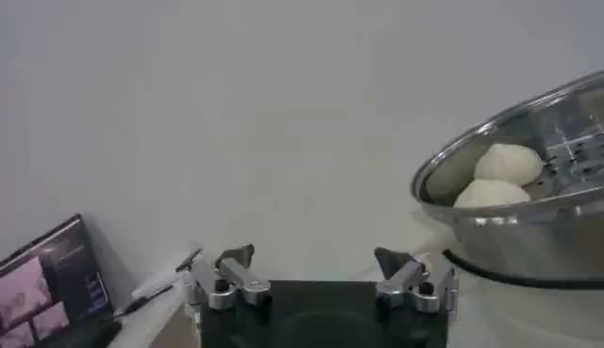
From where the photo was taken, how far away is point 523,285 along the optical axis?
0.246m

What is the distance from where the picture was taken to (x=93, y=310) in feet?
2.332

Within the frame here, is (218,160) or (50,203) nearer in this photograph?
(218,160)

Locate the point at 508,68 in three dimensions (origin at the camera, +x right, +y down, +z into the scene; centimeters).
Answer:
(38.9, -19.8, 57.7)

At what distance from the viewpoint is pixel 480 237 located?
0.259 metres

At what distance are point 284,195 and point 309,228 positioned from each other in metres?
0.094

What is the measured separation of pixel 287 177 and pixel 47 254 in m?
0.619

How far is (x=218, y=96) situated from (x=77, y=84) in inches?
13.07

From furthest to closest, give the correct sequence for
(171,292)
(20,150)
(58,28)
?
1. (20,150)
2. (58,28)
3. (171,292)

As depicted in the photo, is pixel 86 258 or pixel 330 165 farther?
pixel 86 258

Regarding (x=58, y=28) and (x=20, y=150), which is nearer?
(x=58, y=28)

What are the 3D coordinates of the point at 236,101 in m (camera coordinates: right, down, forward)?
(-0.136, -0.156, 0.669)

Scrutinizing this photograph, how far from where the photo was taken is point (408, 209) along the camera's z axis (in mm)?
671

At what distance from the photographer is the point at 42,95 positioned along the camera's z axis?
0.714 metres

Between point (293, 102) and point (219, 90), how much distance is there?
16.2 centimetres

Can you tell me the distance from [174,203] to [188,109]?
222 millimetres

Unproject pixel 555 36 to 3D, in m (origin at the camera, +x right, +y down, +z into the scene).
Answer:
(0.457, -0.246, 0.553)

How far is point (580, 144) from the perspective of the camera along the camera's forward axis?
382 millimetres

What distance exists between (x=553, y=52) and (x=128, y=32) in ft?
2.755

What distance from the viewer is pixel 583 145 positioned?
14.89 inches

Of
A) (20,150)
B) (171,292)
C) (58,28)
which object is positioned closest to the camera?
(171,292)

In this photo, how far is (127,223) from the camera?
747 millimetres

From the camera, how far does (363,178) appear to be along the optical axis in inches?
26.30
